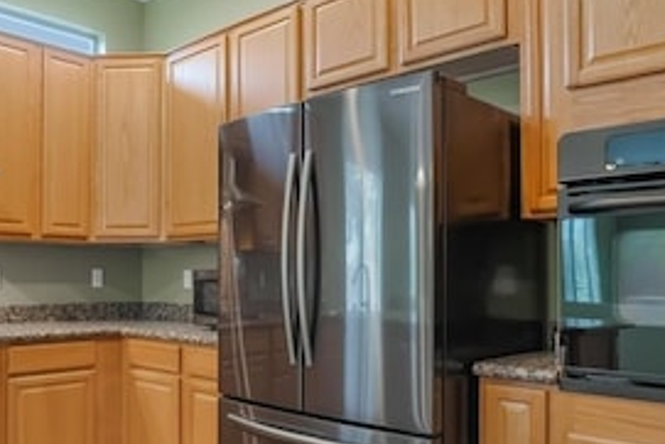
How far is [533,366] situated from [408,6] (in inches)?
57.6

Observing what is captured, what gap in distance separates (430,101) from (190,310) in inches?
90.0

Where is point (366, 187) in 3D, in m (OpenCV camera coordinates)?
(0.09, -0.11, 2.30)

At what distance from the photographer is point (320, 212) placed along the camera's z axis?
2.39m

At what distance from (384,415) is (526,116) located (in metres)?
1.10

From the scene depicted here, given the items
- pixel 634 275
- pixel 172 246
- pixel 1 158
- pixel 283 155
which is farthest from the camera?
pixel 172 246

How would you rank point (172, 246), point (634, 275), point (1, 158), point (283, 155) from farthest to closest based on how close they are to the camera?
point (172, 246), point (1, 158), point (283, 155), point (634, 275)

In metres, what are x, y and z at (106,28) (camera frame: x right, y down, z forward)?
(-1.48, -1.26, 4.28)

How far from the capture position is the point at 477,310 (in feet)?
7.68

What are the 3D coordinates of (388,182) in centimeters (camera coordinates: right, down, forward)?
(16, -12, 225)

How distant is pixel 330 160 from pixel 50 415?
74.4 inches

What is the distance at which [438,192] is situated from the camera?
2.19 meters

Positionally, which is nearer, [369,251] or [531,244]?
[369,251]

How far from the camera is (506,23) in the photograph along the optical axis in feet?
8.49

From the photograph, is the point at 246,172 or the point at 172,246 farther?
the point at 172,246

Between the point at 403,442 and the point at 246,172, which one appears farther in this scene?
the point at 246,172

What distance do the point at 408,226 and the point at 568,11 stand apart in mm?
808

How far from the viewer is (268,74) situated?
130 inches

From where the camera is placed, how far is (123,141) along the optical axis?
145 inches

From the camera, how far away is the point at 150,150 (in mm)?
3670

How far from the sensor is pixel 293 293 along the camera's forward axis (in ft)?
7.89

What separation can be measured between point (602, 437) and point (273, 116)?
1.47m

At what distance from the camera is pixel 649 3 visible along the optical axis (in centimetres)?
217
